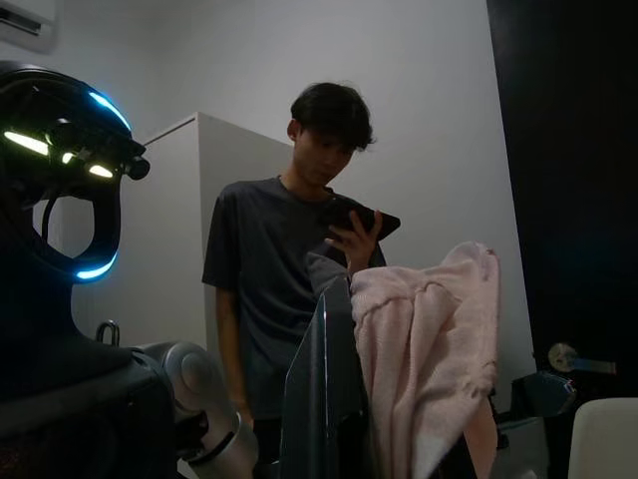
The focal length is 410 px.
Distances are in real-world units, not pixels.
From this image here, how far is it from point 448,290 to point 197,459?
1.092ft

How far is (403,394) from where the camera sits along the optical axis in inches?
2.79

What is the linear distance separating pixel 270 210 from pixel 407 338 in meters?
0.891

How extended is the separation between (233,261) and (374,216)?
0.351m

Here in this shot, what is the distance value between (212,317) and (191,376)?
0.829 meters

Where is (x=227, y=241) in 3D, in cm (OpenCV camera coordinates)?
(-21.5, 1.9, 96.0)

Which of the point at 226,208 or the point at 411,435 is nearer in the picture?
the point at 411,435

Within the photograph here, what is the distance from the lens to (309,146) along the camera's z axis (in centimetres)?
91.8

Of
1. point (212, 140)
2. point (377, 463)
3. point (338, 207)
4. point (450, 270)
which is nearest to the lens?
point (377, 463)

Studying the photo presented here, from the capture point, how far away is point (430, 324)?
78 mm

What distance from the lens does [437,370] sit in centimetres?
7.3

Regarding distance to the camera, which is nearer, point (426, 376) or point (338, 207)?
point (426, 376)

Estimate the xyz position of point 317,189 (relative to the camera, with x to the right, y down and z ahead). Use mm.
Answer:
(-2, -109, 977)

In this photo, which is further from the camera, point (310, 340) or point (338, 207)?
point (338, 207)

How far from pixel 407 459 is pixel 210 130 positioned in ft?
4.267

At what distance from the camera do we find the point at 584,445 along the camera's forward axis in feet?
2.744

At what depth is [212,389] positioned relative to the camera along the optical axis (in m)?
0.340

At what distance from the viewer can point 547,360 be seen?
1.058 m

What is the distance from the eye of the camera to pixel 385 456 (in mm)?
65

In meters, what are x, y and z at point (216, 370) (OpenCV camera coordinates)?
(-0.089, 0.120, 0.353)

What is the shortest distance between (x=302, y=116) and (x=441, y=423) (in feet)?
2.942

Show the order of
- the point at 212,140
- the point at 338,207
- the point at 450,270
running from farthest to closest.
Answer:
the point at 212,140
the point at 338,207
the point at 450,270

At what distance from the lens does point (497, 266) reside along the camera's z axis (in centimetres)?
8.8
